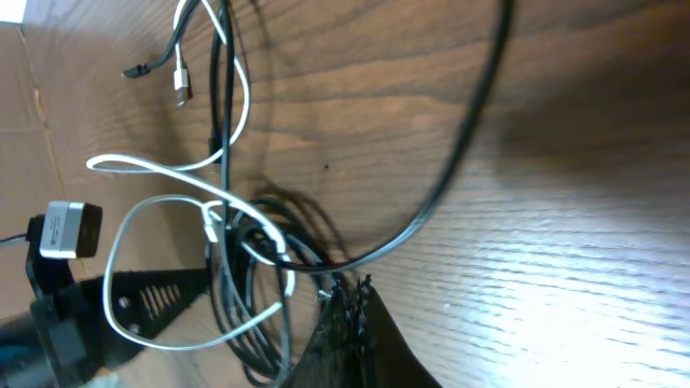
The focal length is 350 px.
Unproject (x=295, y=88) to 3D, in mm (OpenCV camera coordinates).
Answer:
(-24, -55, 186)

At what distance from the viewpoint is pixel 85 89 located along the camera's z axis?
1.568ft

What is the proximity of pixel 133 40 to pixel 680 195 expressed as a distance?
0.399m

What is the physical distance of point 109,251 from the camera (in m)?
0.579

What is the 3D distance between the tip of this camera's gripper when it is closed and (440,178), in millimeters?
71

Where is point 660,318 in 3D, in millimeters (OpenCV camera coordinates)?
(91, 36, 100)

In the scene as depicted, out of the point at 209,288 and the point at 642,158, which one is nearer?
the point at 642,158

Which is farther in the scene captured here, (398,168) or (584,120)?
(398,168)

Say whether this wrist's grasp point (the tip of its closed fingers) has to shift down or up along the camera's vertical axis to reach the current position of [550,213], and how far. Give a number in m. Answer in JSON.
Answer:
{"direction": "up", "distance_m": 0.028}

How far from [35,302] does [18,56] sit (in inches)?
30.64

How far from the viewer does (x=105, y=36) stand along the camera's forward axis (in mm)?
380

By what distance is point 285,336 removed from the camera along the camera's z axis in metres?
0.228

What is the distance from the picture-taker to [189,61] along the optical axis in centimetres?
26.1

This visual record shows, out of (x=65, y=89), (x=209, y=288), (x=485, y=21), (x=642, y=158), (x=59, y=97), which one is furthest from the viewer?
(x=59, y=97)

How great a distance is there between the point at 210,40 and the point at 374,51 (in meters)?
0.141

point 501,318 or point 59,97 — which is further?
point 59,97

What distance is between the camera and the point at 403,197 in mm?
152

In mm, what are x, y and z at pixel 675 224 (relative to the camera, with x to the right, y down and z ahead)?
(90, 9, 93)

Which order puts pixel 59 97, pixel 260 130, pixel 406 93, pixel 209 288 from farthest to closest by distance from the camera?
pixel 59 97 > pixel 209 288 > pixel 260 130 > pixel 406 93

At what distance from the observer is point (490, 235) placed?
0.424ft

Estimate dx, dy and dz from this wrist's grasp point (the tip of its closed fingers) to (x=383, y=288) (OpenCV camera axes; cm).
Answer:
(2.0, 1.2, 7.6)

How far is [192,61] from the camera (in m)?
0.258

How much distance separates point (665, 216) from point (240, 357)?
273 mm

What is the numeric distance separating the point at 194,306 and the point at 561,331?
1.101 feet

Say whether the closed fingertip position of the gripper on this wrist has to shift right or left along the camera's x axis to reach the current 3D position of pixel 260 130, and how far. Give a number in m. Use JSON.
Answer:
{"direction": "left", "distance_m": 0.050}

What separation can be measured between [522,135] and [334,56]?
9.1 centimetres

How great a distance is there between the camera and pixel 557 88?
0.105 m
